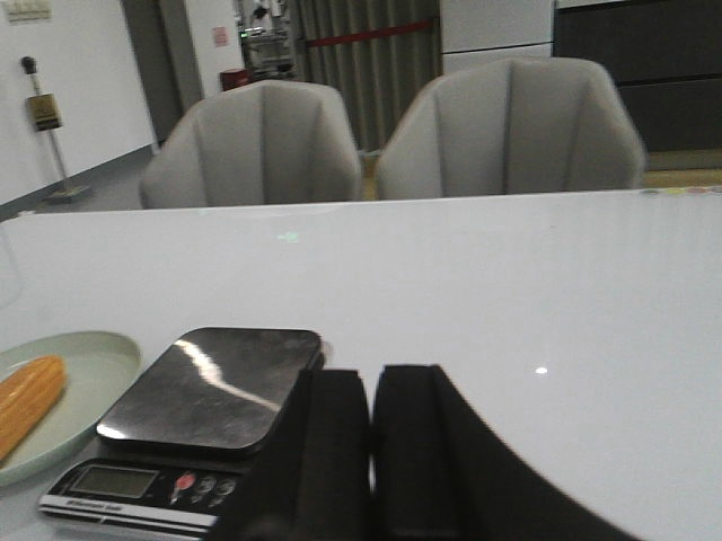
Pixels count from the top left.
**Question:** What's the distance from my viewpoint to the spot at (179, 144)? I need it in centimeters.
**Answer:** 121.6

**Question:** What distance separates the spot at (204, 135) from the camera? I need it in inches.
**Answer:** 48.6

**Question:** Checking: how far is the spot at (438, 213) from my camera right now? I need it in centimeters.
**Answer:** 81.8

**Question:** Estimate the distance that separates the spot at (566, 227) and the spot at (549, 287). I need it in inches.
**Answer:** 6.6

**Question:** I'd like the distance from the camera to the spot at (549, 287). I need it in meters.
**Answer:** 0.574

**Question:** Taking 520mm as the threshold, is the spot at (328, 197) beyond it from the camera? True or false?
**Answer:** True.

